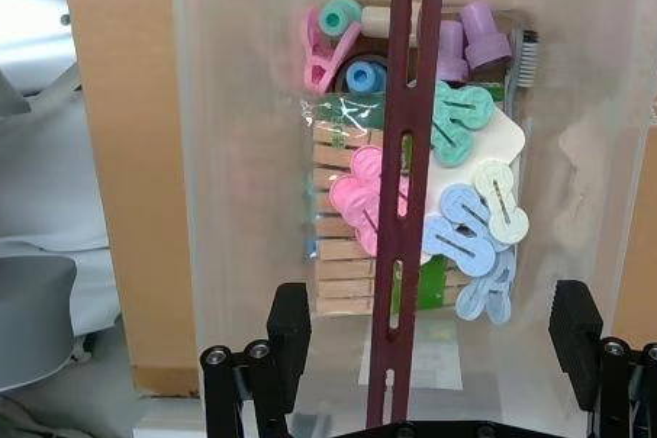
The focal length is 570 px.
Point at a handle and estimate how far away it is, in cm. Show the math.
Position in the image: (408, 110)
Edge pixels: (381, 158), (428, 161)
Apparent size = sqrt((428 - 381)^2 + (161 - 158)^2) = 47 px
Actual size ≈ 1.7 cm
Distance from the camera = focal length * actual size / apparent size = 570 * 1.7 / 47 = 20.6 cm
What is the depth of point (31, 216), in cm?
56.1
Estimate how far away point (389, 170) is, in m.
0.210
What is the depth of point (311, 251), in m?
0.373
